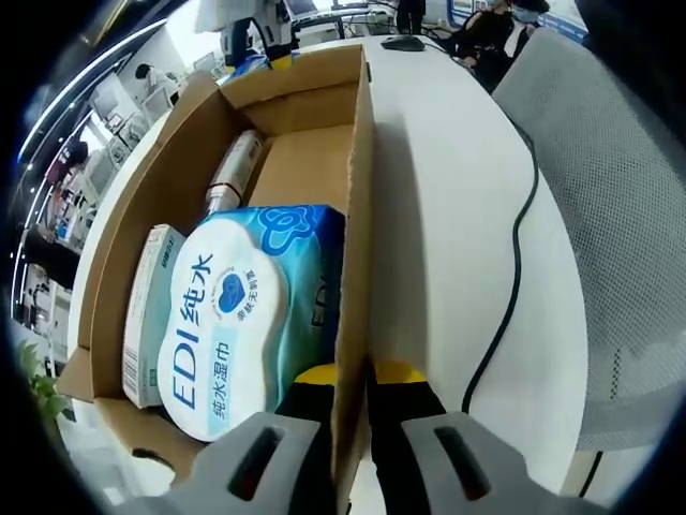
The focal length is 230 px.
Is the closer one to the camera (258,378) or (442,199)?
(258,378)

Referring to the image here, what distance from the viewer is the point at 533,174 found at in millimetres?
154

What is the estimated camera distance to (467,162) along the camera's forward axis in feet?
0.546

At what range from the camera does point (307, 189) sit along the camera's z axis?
0.573 feet

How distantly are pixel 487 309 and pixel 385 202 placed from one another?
0.101m

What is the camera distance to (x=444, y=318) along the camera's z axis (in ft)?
0.401

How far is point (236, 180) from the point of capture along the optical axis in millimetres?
168

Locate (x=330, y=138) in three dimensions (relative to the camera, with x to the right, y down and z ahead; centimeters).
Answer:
(-2.5, -12.0, 19.9)

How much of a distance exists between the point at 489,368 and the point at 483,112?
0.894 feet

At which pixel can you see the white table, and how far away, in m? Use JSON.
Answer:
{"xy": [450, 161], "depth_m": 0.169}

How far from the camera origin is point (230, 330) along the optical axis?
0.246 feet

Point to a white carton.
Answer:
(150, 311)

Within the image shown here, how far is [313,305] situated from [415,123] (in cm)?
20.4

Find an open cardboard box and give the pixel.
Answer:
(364, 193)

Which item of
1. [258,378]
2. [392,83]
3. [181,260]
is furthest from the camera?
[392,83]

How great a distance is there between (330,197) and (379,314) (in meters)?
0.094

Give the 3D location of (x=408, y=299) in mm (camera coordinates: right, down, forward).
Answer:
(31, 23, 130)

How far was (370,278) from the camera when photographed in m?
0.130

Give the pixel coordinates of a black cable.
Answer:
[515, 247]

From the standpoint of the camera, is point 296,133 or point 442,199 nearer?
point 442,199

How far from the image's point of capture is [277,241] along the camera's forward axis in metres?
0.098

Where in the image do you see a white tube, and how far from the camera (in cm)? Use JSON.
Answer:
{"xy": [234, 172], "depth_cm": 16.6}
